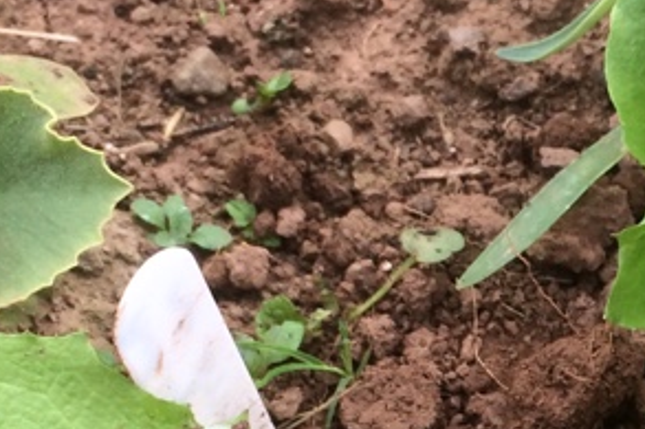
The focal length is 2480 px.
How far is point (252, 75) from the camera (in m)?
0.440
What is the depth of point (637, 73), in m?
0.335
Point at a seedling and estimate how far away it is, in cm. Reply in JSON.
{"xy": [342, 326], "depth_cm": 42.0}
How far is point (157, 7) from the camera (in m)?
0.441
